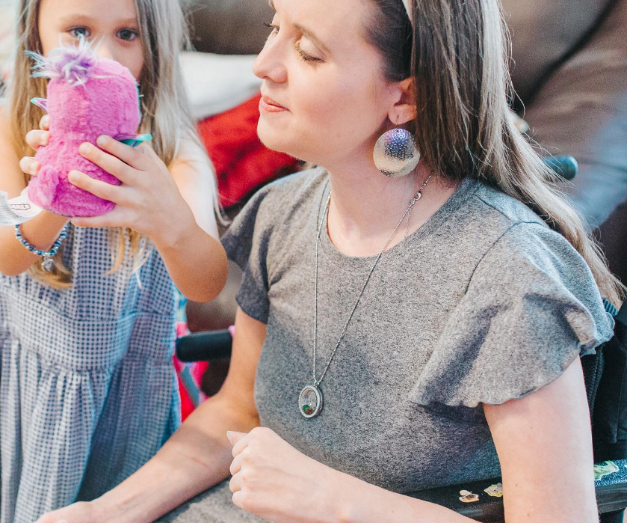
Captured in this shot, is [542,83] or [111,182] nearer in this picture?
[111,182]

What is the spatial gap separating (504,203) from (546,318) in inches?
6.4

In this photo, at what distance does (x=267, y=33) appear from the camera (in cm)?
222

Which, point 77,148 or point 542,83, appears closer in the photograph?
point 77,148

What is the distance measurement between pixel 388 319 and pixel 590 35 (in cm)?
137

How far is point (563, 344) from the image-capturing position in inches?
29.9

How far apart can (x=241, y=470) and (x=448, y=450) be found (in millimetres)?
233

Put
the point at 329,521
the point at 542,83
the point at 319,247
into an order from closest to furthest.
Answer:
the point at 329,521 < the point at 319,247 < the point at 542,83

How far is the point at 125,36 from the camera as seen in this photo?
111cm

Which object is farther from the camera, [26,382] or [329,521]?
[26,382]

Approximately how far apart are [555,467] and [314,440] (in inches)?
12.2

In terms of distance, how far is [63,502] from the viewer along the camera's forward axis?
1.13m

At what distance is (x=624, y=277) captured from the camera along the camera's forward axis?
82.0 inches

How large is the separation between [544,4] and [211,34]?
1.07m

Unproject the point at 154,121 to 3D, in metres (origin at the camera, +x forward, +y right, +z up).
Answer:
(1.17, -0.24, 0.21)

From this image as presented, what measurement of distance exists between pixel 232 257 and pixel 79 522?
0.41 metres

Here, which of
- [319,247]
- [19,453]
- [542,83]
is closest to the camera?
[319,247]

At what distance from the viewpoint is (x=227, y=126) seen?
2.00m

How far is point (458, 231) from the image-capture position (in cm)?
86

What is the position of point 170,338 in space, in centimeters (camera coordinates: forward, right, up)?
(122, -23, -12)

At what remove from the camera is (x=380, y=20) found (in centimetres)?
82

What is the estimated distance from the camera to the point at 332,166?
91cm

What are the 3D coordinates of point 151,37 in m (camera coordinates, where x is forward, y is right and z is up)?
(1.13, -0.24, 0.33)
